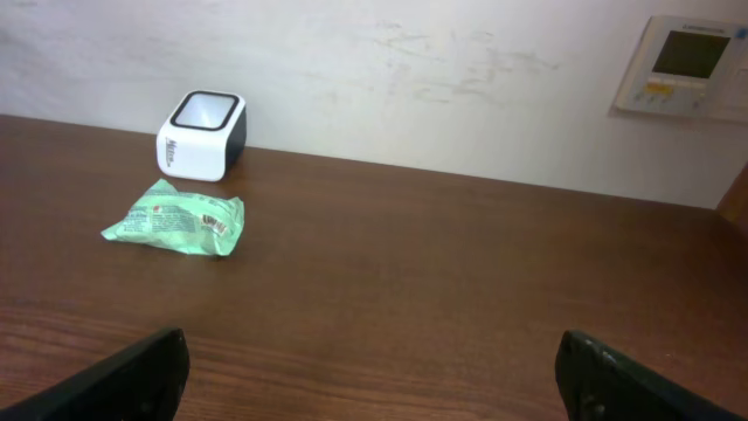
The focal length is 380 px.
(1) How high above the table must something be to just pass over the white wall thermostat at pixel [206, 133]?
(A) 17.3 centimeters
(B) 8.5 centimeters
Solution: B
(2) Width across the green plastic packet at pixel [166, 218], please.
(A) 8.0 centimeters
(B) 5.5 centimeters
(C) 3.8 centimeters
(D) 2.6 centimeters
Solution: B
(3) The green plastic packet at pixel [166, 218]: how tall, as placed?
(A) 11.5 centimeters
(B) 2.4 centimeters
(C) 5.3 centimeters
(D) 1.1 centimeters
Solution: C
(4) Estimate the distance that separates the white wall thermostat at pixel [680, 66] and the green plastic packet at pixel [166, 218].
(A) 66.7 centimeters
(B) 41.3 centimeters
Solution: A
